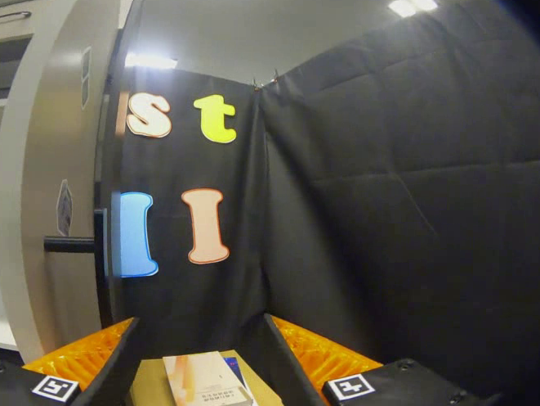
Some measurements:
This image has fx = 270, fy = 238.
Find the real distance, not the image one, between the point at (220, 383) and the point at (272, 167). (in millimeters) 918 mm
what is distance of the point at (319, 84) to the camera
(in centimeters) 91.8 cm
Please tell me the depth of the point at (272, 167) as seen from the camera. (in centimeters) 110.2 cm
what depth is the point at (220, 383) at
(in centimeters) 51.9 cm
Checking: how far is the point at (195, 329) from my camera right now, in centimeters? 85.1 cm
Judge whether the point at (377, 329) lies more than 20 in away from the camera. yes
